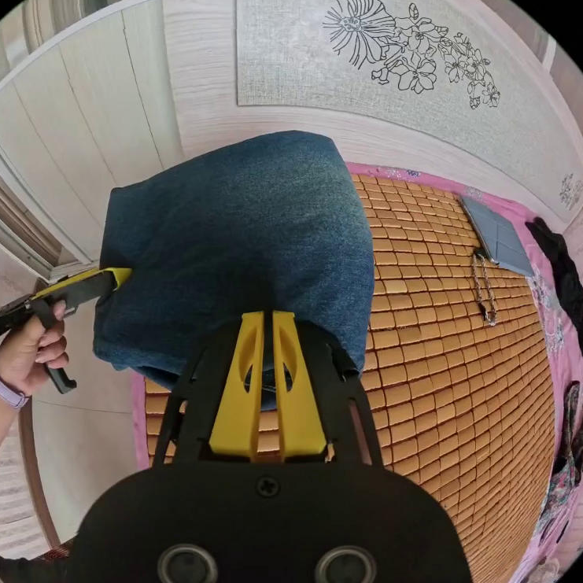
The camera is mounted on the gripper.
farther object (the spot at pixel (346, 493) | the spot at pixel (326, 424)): spot at pixel (326, 424)
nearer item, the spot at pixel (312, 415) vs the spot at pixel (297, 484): spot at pixel (297, 484)
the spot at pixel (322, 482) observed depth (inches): 1.6
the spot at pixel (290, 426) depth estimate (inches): 2.3
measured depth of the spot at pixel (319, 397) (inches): 2.7
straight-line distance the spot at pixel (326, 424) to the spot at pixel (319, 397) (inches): 0.4
